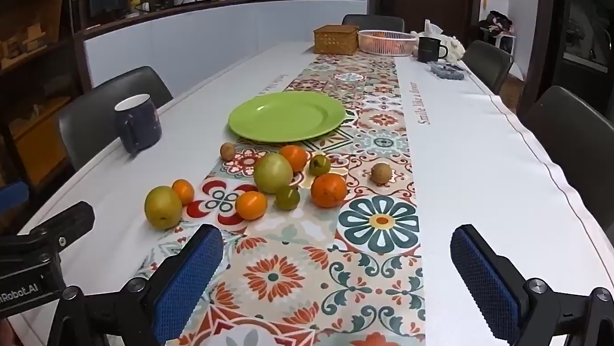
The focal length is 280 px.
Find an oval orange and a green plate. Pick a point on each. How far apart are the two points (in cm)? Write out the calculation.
Oval orange: pixel (329, 190), depth ≈ 30.6 cm
Green plate: pixel (282, 117), depth ≈ 52.9 cm
Offset in the image plane ≈ 14.3 cm
Depth offset = 52.9 − 30.6 = 22.3 cm
Total distance = √(offset in the image plane² + depth offset²) = √(14.3² + 22.3²) = 26.5 cm
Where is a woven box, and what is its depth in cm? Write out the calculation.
Pixel: (336, 40)
Edges: (314, 39), (357, 40)
Apparent size = √((357 − 314)² + (40 − 39)²) = 43 px
Actual size ≈ 17.0 cm
Distance from the camera = focal length × actual size ÷ apparent size = 280 × 17.0 ÷ 43 = 110.7 cm
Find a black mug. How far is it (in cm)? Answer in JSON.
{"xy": [137, 117], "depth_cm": 39.6}
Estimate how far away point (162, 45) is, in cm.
109.4
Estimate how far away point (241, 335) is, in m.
0.180
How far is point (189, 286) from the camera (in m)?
0.075
